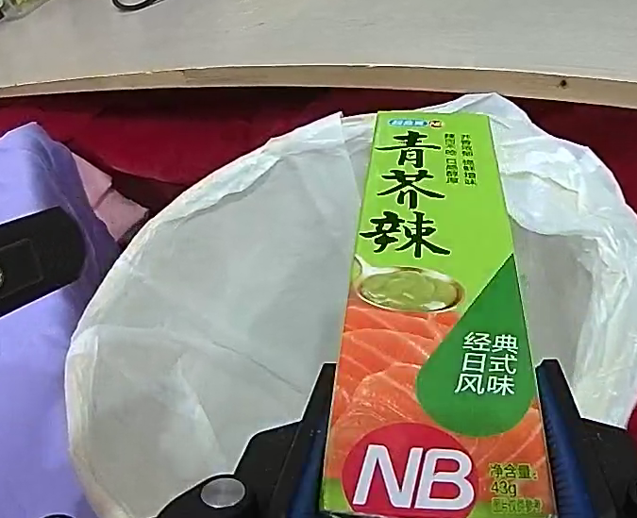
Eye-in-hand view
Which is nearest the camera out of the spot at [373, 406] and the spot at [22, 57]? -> the spot at [373, 406]
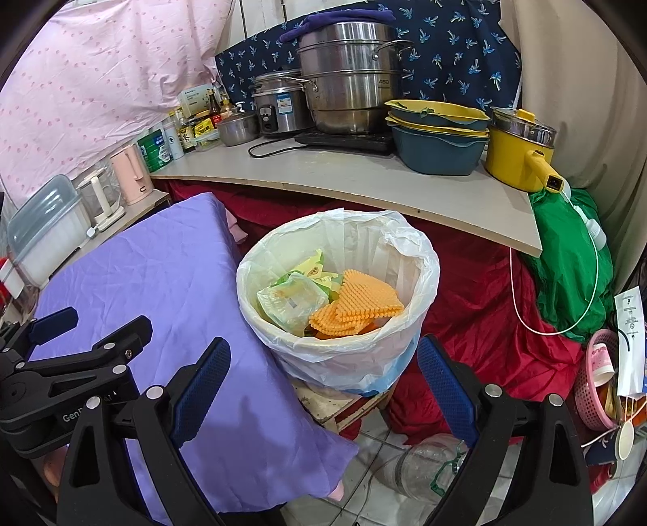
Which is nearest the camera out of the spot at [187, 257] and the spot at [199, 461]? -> the spot at [199, 461]
